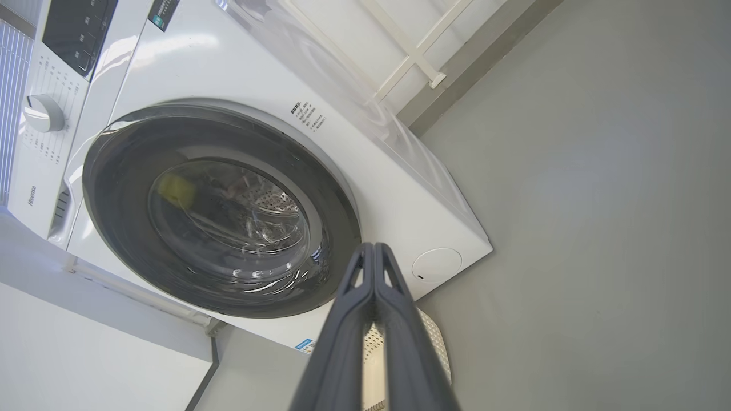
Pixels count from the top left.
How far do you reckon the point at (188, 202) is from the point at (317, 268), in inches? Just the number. 10.5
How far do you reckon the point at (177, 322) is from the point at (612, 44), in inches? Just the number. 80.1
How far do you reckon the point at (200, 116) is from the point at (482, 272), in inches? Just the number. 21.4
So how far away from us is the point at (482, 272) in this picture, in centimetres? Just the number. 54.9
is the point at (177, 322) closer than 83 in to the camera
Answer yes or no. yes
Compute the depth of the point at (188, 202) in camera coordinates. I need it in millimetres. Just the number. 508
